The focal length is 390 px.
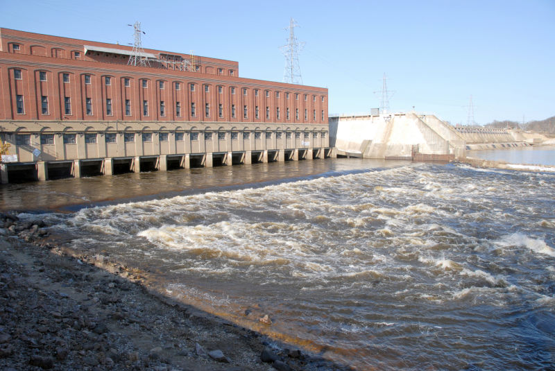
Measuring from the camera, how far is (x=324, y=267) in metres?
13.5

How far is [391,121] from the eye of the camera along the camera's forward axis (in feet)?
226

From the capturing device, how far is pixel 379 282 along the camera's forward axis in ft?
40.1

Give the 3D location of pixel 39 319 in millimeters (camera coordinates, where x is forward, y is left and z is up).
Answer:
(6949, 4292, -2412)

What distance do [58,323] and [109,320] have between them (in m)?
1.08

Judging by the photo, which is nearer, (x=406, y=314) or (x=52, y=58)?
(x=406, y=314)

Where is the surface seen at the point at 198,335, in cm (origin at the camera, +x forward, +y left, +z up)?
(806, 166, -313)

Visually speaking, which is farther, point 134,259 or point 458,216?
point 458,216

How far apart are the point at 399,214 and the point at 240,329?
16.3 meters

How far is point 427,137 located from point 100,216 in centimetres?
5609

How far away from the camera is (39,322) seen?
6816mm

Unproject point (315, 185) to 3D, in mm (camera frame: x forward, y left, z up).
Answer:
(33656, -3298, 0)

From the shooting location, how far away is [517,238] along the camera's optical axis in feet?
58.2

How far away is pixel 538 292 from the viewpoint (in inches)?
467

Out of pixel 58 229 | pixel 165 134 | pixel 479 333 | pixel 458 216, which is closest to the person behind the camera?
pixel 479 333

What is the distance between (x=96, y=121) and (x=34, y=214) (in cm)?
1985

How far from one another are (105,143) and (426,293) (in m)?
34.9

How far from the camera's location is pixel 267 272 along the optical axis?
12.9 metres

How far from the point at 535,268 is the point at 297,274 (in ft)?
28.8

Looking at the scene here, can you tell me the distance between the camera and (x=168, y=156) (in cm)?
4419

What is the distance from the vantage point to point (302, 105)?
64.1 meters

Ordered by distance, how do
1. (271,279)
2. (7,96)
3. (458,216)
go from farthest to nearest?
(7,96)
(458,216)
(271,279)

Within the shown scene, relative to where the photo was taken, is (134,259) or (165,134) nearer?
(134,259)
